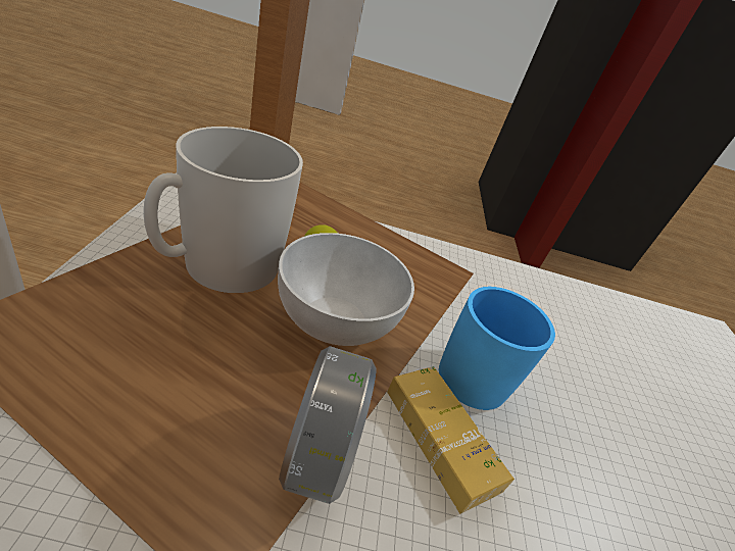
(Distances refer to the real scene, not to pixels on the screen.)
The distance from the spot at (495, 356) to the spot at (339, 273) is 0.168 meters.
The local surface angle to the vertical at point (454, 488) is 0 degrees.
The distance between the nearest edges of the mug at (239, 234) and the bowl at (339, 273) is 0.011 meters.
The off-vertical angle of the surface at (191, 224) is 3 degrees.
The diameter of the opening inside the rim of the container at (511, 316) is 0.063 meters.
